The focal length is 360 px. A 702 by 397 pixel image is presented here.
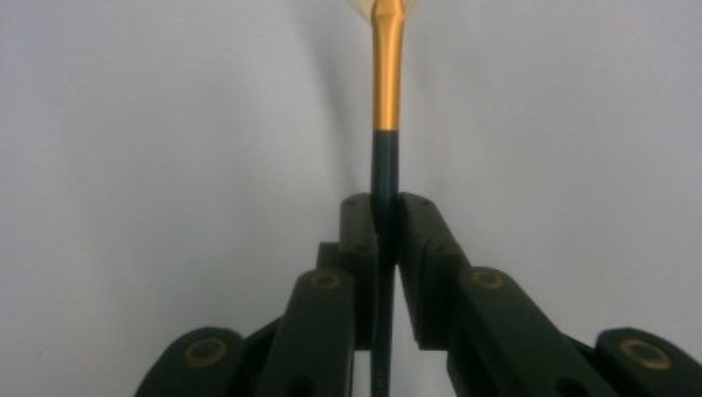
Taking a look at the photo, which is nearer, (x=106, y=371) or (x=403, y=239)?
(x=403, y=239)

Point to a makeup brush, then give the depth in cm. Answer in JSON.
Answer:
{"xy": [384, 100], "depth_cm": 8.7}

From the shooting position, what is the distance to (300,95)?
14.0cm

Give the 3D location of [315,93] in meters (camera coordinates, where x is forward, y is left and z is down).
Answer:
(0.141, 0.014, -0.041)

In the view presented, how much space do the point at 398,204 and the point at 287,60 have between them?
81mm

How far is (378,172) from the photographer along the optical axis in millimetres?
91

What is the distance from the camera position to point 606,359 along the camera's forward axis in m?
0.053

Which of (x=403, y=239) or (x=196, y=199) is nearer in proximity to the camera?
(x=403, y=239)

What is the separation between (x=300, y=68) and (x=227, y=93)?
30 millimetres

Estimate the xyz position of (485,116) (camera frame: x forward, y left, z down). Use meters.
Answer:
(0.144, -0.054, -0.033)

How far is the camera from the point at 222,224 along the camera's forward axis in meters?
0.138

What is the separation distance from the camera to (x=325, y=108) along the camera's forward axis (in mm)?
141

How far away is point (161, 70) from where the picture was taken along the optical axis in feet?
0.452

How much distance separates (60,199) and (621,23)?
0.234 metres

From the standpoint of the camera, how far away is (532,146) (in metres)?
0.144

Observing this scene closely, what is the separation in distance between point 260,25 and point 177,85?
3.9 centimetres

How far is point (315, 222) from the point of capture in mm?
139
